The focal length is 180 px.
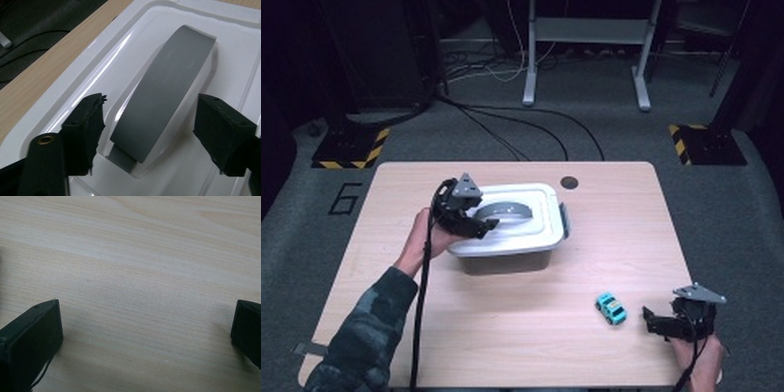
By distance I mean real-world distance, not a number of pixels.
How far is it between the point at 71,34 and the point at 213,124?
387 millimetres

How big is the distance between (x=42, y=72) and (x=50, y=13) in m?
1.562

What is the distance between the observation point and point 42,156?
0.206ft

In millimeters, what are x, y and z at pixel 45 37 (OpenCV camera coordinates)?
(-692, -487, 1448)

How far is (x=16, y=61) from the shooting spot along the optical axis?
1361 millimetres

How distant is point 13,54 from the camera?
1400mm

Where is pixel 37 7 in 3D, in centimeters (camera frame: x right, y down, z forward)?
(-89.2, -86.1, 170.1)

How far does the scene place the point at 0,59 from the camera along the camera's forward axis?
1.402 metres

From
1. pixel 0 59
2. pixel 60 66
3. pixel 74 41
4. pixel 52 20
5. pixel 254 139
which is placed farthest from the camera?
pixel 52 20

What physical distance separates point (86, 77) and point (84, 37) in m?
0.153

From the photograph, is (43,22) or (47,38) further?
(43,22)

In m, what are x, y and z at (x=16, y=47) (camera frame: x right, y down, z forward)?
(-0.917, -0.405, 1.440)

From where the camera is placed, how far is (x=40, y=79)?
342mm

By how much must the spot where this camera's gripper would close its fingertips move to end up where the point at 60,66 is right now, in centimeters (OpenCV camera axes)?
(-15.0, -6.9, 23.8)

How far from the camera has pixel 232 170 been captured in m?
0.076

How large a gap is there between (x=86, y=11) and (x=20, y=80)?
140.4 cm

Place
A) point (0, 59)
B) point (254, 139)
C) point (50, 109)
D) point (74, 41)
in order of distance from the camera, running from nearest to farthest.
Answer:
point (254, 139)
point (50, 109)
point (74, 41)
point (0, 59)

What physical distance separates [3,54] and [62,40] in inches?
53.57

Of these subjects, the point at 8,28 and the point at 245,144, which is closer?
the point at 245,144

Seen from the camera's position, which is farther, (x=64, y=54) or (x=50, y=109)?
(x=64, y=54)

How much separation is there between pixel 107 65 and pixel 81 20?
1414mm

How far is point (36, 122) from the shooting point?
0.786ft

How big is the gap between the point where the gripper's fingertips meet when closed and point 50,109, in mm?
183

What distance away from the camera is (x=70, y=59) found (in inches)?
14.01

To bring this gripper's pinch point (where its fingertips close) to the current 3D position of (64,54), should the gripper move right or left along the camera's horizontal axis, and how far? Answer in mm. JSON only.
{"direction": "left", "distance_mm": 147}

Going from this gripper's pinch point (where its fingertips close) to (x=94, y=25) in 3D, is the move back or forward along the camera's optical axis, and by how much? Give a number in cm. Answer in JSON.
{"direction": "forward", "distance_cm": 28.7}

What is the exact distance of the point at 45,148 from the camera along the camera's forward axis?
6.7cm
